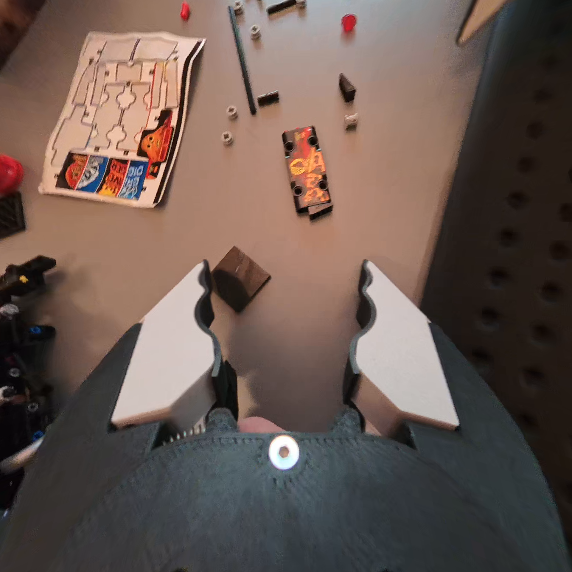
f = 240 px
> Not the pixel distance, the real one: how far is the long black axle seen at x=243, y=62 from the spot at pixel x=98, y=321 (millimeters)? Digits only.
213
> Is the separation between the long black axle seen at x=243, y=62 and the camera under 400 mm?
Yes
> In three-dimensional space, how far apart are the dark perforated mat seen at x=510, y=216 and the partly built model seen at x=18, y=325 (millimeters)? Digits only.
291
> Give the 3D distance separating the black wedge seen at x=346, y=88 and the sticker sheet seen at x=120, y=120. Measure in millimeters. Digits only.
170
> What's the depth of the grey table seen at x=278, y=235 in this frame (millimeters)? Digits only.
160
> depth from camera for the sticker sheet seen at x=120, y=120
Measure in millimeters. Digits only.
186
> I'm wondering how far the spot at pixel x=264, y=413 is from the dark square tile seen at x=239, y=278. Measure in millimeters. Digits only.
84
